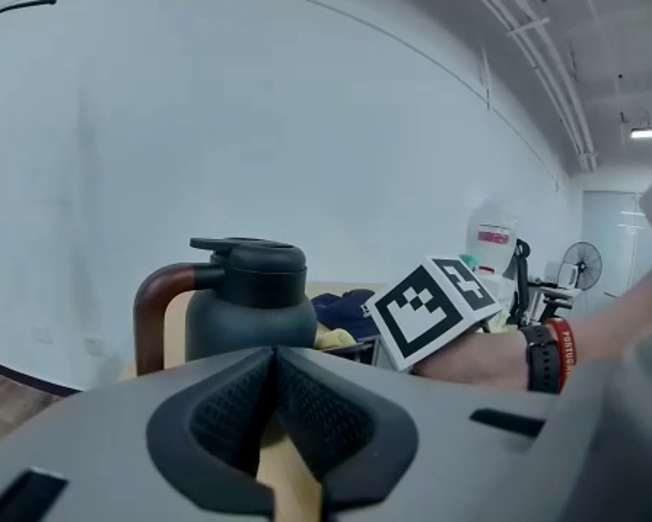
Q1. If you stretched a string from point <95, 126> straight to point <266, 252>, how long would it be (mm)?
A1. Close to 1010 mm.

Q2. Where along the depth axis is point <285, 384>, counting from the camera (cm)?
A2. 9.9 cm or so.

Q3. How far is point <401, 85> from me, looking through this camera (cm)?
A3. Its depth is about 106.7 cm.

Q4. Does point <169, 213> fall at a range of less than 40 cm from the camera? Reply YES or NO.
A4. NO.

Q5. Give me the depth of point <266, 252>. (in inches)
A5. Its depth is about 7.4 in.

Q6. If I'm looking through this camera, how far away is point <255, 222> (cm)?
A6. That's 85.3 cm.

